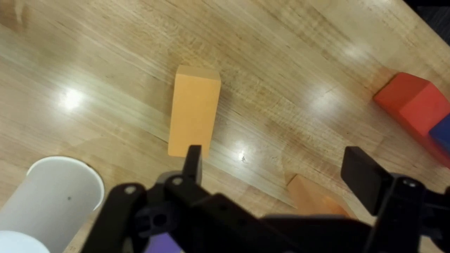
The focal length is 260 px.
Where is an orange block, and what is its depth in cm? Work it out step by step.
Pixel: (194, 112)
Opposite edges: (171, 109), (215, 116)
Apparent size = √((215 − 171)² + (116 − 109)²) = 45 px
Physical size ≈ 3.6 cm
Depth = focal length × physical size ÷ apparent size = 260 × 3.6 ÷ 45 = 20.8 cm
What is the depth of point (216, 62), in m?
0.239
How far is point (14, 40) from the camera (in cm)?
21.2
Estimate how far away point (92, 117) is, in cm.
24.4
